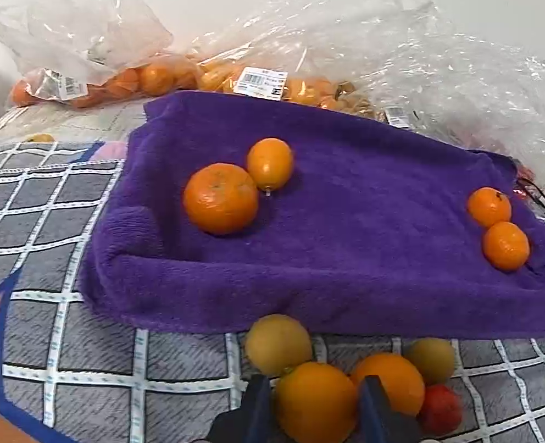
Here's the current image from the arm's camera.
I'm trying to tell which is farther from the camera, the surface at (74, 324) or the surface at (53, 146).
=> The surface at (53, 146), it's more distant.
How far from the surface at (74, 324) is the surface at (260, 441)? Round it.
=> About 10 cm apart.
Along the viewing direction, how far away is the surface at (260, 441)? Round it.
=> It's 8 cm away.
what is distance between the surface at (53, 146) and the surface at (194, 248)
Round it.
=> The distance is about 19 cm.
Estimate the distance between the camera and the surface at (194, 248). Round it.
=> I'd say 18 cm.
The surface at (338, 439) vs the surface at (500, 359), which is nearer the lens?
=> The surface at (338, 439) is in front.
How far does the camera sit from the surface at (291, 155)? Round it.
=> 23 cm, roughly.
